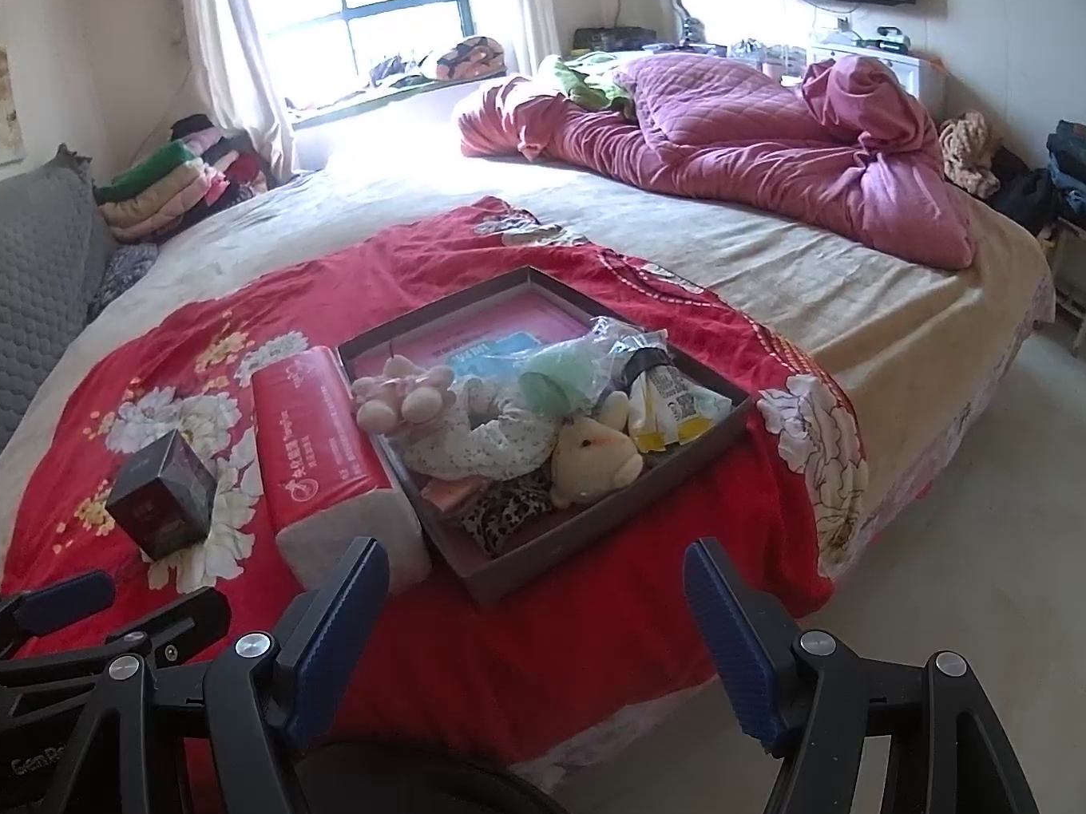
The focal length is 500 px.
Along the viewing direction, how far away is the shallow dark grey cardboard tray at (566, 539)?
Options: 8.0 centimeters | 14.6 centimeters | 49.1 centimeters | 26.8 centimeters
26.8 centimeters
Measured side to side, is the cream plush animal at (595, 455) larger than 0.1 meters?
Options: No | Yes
No
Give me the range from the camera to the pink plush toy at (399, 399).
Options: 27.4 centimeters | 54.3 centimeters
27.4 centimeters
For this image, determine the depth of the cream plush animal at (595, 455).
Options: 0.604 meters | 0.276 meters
0.276 meters
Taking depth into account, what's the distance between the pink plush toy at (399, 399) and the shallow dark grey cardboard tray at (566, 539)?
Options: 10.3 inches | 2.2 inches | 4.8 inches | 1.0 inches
4.8 inches
